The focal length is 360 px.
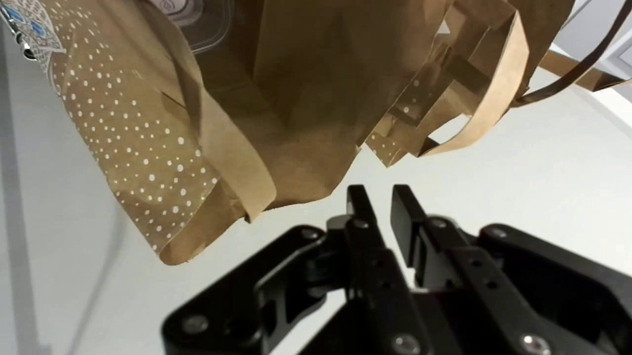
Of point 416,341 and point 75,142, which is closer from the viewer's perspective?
point 416,341

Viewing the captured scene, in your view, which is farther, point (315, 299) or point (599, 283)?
point (315, 299)

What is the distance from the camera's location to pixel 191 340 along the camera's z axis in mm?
78

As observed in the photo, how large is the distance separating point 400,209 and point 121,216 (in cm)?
65.2

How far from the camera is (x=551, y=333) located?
2.82 inches

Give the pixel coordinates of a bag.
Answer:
(148,167)

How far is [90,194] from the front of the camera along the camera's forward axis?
0.698 meters

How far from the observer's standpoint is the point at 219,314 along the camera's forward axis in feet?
0.281

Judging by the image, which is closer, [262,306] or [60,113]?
[262,306]

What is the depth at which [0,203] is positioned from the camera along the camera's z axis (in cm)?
69.6

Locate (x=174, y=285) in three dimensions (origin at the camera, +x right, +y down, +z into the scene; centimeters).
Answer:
(-24.1, 18.2, 61.1)

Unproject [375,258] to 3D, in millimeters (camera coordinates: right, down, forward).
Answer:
(16, 22, 101)

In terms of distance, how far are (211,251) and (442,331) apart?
605mm

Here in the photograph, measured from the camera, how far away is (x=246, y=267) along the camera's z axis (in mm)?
104

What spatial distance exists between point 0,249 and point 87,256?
16.4cm

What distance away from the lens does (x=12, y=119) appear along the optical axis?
31.45 inches

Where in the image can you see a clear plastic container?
(205, 22)

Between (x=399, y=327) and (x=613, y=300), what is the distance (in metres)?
0.062

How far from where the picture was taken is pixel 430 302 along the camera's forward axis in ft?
0.302
